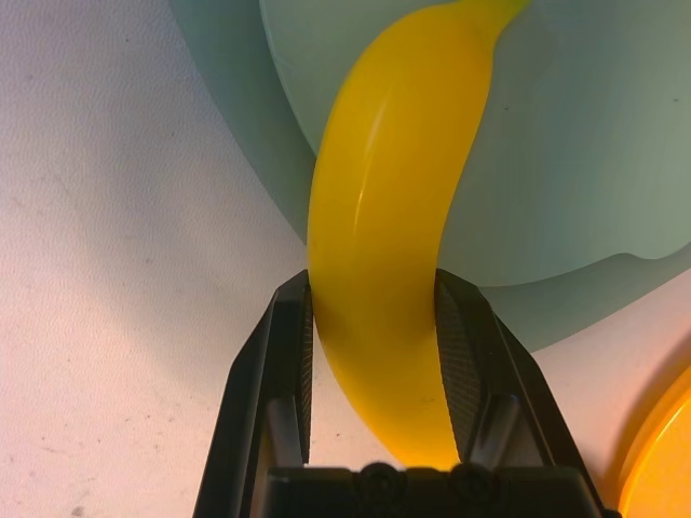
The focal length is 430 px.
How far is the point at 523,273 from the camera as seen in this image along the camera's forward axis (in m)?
0.15

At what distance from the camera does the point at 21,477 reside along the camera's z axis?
0.511 feet

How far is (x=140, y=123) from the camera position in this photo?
118 millimetres

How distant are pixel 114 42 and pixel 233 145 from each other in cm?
3.9

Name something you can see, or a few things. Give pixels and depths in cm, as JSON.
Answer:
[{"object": "banana", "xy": [394, 228], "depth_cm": 10.8}]

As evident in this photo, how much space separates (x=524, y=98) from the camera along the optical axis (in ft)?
0.42

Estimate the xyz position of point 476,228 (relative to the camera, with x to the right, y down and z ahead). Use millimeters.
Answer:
(46, -10, 143)

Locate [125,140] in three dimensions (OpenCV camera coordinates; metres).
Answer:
(-0.060, -0.033, 0.119)

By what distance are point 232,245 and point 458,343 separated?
0.07m

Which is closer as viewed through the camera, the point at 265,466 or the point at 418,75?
the point at 265,466

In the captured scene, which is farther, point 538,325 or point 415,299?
point 538,325

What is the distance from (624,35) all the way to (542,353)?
11.2 centimetres

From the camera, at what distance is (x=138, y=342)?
0.14 meters

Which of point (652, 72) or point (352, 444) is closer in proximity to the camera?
point (652, 72)

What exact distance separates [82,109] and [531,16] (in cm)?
12.8

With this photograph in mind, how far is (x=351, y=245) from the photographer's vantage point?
0.348 ft

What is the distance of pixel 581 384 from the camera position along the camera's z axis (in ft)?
0.58

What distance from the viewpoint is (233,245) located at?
135 mm
